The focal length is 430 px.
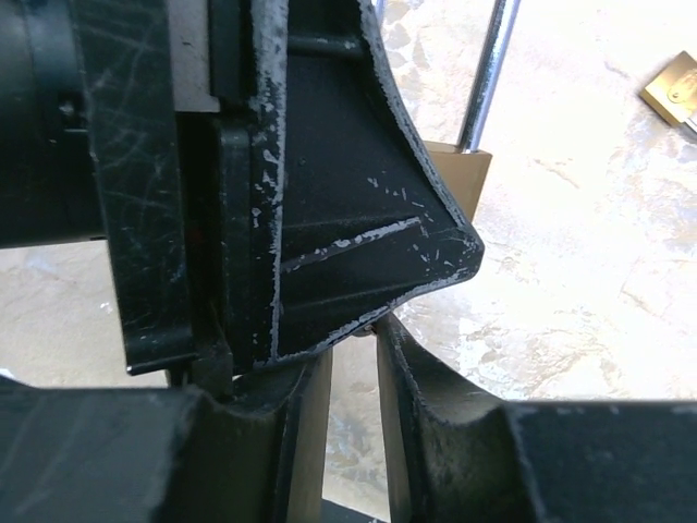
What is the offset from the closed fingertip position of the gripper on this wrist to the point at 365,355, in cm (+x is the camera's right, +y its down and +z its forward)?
(0.6, 3.4, 10.6)

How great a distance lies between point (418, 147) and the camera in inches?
3.72

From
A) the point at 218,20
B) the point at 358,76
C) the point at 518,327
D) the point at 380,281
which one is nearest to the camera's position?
the point at 218,20

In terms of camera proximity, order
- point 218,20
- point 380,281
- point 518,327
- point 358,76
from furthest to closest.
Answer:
point 518,327 → point 380,281 → point 358,76 → point 218,20

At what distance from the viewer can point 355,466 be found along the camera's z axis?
0.822ft

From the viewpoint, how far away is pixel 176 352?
6.8cm

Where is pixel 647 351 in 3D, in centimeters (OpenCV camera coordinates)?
(17.7, 5.1, 25.9)

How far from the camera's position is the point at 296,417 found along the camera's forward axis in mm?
78

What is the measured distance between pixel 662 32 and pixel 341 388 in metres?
0.307

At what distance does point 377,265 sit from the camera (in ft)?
0.363

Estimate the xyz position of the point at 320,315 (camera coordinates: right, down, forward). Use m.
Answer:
(-0.009, 0.011, 0.102)

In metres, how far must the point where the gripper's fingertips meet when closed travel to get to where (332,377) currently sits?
0.116

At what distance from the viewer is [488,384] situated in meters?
0.256

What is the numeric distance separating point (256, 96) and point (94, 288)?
24.3 cm

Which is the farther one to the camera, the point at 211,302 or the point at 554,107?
the point at 554,107

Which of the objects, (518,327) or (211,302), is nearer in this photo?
(211,302)

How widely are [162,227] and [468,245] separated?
0.296ft

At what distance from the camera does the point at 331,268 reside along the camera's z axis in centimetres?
10.1

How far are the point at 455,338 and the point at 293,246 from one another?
0.619 ft

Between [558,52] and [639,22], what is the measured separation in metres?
0.059

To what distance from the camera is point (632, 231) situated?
0.867 ft

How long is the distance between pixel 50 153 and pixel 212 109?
0.023 m

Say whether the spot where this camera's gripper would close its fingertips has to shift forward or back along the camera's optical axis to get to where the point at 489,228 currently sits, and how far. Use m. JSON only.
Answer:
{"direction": "forward", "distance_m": 0.114}

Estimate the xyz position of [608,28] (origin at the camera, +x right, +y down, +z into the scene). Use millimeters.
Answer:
(163, -155, 275)

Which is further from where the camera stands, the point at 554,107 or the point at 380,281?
the point at 554,107

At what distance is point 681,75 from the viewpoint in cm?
26.2

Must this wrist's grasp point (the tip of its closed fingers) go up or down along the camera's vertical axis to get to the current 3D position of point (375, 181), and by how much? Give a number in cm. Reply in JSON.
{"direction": "up", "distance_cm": 3.8}
